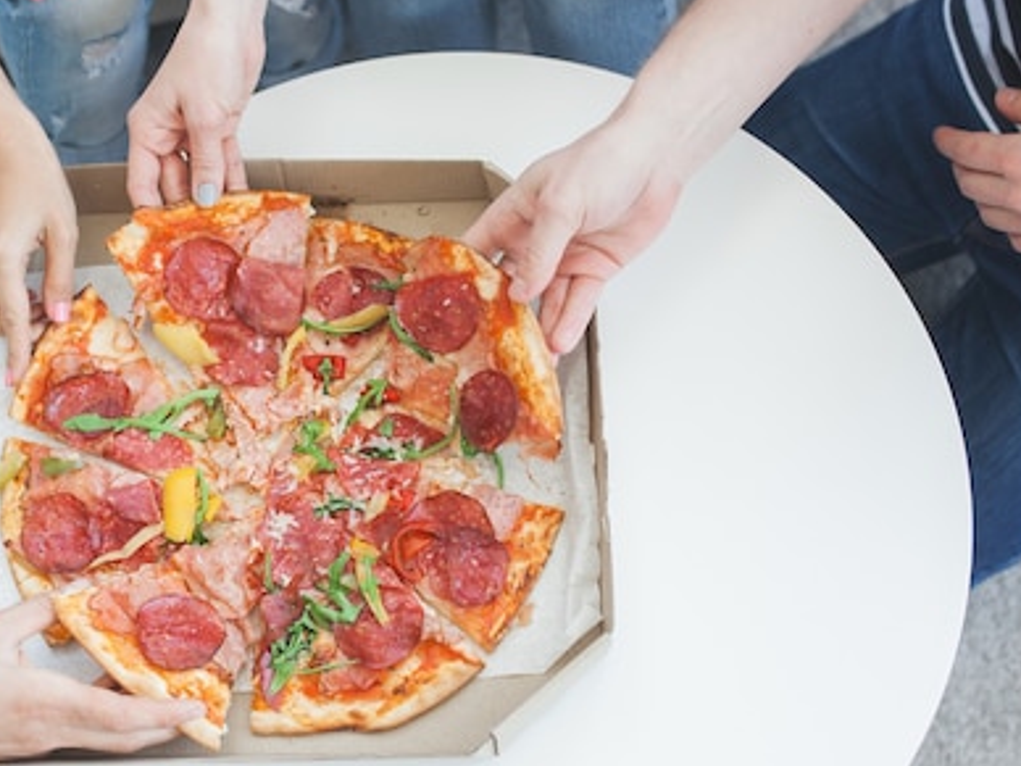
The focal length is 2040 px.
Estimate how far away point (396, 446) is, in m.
1.092
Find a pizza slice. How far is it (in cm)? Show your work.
Position in the image: (346, 638)
Edge pixels: (267, 554), (424, 712)
Size in pixels = sqrt((424 - 267)^2 + (712 - 554)^2) = 223 px
Physical size ≈ 11.4 cm
Distance from the camera = focal length * physical size / size in pixels = 2040 * 11.4 / 223 = 104.3 cm
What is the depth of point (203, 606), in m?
1.049
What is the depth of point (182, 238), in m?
1.120
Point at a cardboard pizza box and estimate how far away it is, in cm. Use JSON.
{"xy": [335, 193], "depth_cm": 112.2}
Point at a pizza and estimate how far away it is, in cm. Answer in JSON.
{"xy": [285, 464], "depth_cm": 109.9}
